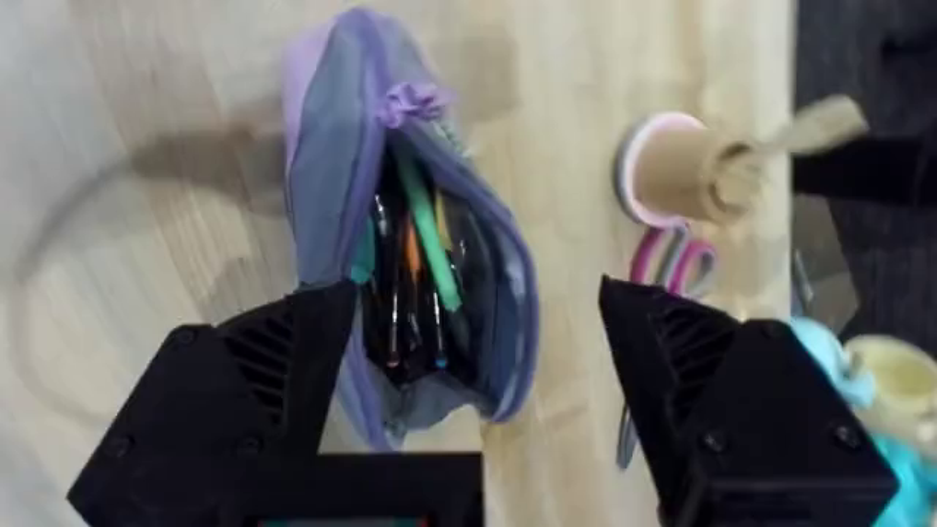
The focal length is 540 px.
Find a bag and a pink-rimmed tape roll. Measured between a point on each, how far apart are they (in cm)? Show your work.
Bag: pixel (369, 131), depth ~ 20.8 cm
Pink-rimmed tape roll: pixel (671, 119), depth ~ 36.3 cm
Offset across the image ~ 17.9 cm
Depth offset = 36.3 - 20.8 = 15.5 cm
Total distance = sqrt(offset across the image**2 + depth offset**2) = sqrt(17.9**2 + 15.5**2) = 23.7 cm
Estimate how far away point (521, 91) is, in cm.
33.1
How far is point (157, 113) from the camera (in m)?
0.259
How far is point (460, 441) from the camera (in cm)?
37.6
